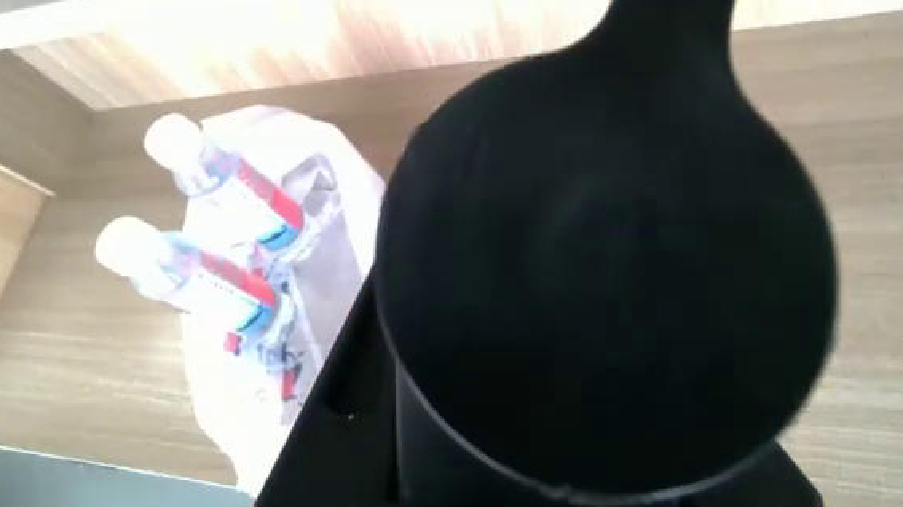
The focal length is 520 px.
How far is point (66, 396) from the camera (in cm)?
56.5
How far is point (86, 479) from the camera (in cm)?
125.2
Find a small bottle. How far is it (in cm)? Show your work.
Position in the image: (185, 276)
Edge pixels: (177, 306), (206, 252)
Size in pixels = sqrt((206 - 177)^2 + (306 - 252)^2) = 61 px
Physical size ≈ 4.7 cm
Distance from the camera = focal length * physical size / size in pixels = 520 * 4.7 / 61 = 40.1 cm
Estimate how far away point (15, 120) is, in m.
0.680
